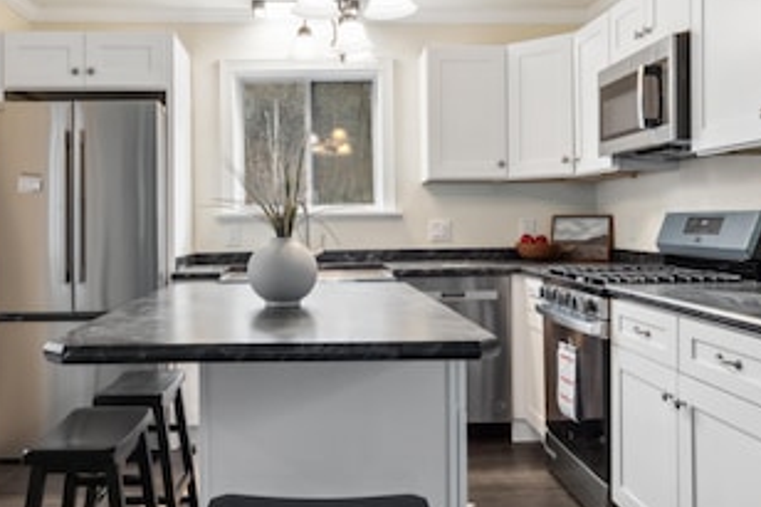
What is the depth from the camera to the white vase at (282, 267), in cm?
218.4
